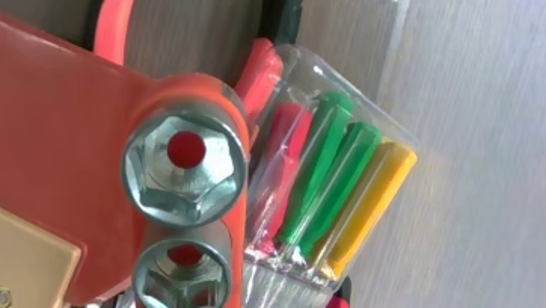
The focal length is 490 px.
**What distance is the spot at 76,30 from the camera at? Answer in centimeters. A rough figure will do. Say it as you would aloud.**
Sixteen centimetres.

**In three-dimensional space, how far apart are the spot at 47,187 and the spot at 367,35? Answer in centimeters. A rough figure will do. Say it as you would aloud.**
Thirteen centimetres.

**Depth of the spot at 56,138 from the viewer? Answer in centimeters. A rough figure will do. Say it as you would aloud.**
Fourteen centimetres.

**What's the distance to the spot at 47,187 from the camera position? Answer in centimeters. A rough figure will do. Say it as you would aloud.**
Fourteen centimetres.

